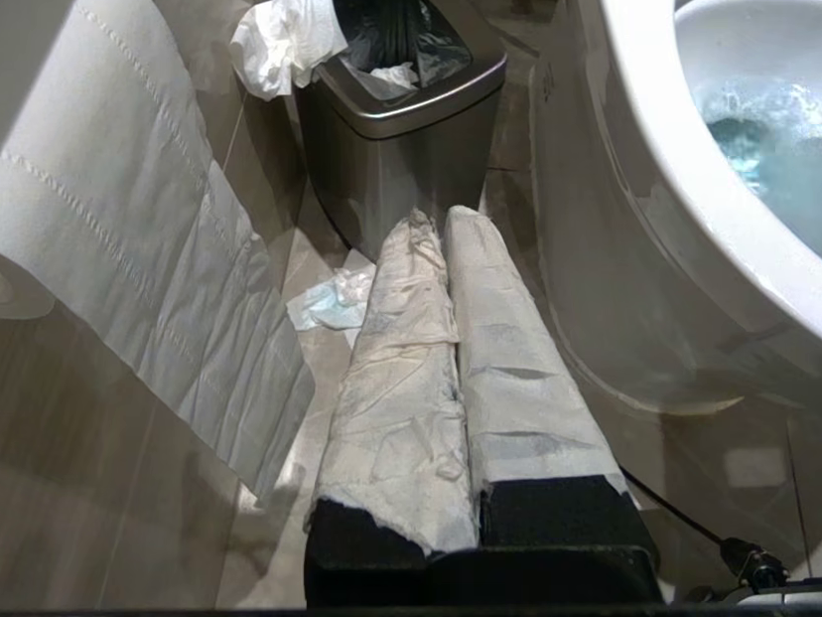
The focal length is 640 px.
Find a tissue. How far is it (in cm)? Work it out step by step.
Pixel: (287, 37)
Endpoints: (232, 62), (340, 27)
Apparent size = sqrt((340 - 232)^2 + (62 - 27)^2) = 114 px
True size: about 10.9 cm
Depth = focal length * true size / apparent size = 640 * 10.9 / 114 = 61.2 cm
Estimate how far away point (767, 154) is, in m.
0.653
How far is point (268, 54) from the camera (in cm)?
62.6
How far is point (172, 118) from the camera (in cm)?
23.3
